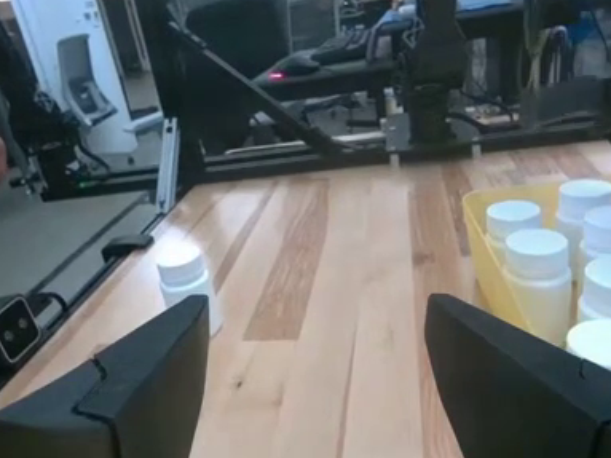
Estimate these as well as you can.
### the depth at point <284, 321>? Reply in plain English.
From the lens, point <284, 321> is about 42.1 cm away.

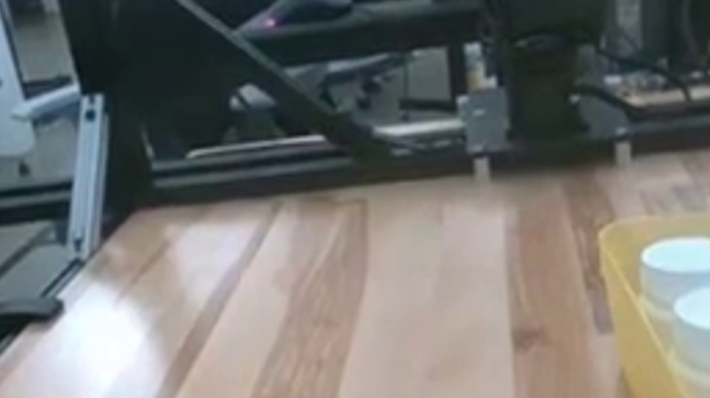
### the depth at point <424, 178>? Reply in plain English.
From the lens, point <424, 178> is about 76.4 cm away.

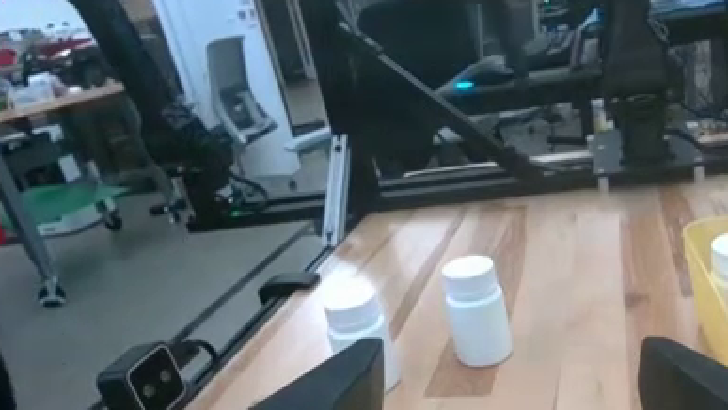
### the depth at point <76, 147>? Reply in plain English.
From the lens, point <76, 147> is about 373.4 cm away.

